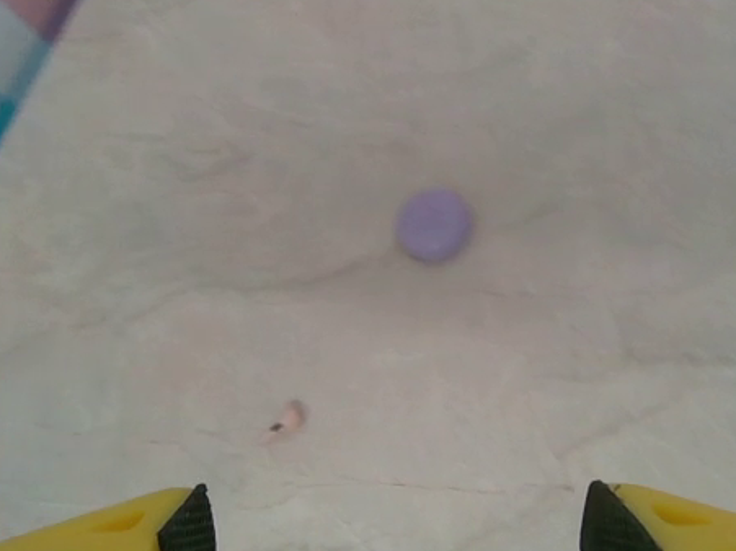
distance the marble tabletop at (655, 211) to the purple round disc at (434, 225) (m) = 0.14
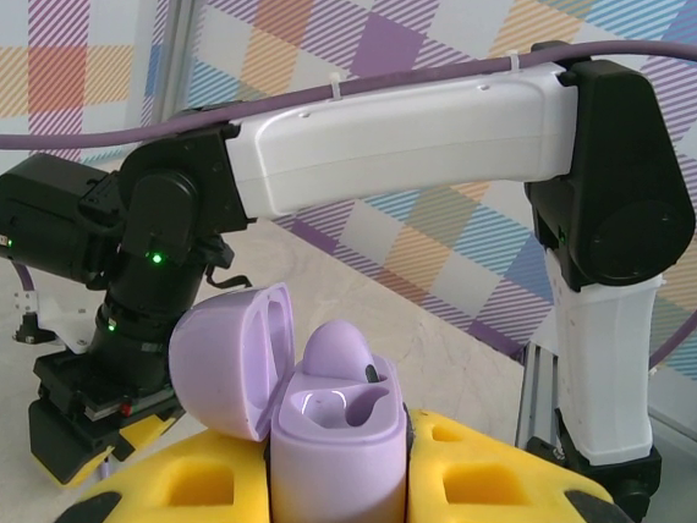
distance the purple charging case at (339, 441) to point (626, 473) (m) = 0.42
